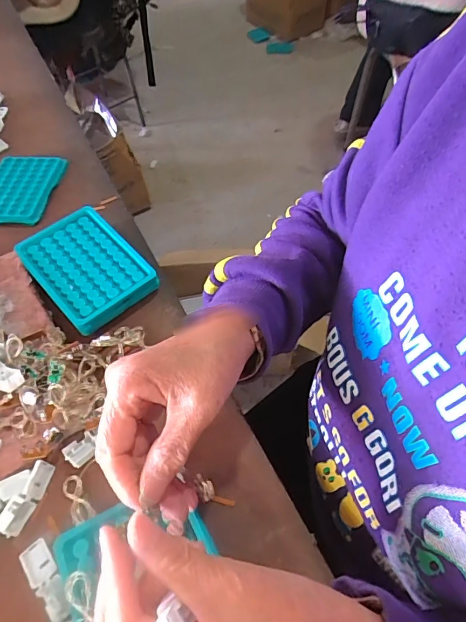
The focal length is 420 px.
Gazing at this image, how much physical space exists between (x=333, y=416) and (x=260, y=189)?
1.464 m

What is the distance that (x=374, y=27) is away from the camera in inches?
50.29

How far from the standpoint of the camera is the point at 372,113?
5.736ft

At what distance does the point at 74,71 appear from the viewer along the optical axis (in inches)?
67.36

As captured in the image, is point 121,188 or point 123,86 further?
point 123,86

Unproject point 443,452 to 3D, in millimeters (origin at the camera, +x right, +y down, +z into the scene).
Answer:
(113, 76, 224)

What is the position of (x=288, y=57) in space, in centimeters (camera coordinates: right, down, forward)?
(31.5, -144.2, 236.5)

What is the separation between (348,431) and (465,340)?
12.3 centimetres

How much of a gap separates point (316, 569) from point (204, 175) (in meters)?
1.646

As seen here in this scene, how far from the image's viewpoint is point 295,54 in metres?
2.385

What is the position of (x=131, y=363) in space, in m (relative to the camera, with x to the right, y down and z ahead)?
(-0.056, 0.029, 0.227)

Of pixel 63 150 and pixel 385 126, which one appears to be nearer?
pixel 385 126

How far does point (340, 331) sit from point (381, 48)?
1295 mm

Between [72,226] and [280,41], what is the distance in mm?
2565

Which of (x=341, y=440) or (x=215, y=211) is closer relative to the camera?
(x=341, y=440)

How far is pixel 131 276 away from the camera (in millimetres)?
437

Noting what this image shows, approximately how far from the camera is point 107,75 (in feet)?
6.846

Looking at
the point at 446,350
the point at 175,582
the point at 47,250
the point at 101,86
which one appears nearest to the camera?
the point at 175,582

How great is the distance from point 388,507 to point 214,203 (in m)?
1.487

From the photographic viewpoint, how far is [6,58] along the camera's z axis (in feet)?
2.471

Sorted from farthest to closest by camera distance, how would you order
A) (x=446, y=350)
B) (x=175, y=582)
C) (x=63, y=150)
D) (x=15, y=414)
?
(x=63, y=150) → (x=15, y=414) → (x=446, y=350) → (x=175, y=582)

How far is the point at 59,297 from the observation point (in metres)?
0.424

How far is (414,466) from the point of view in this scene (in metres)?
0.242
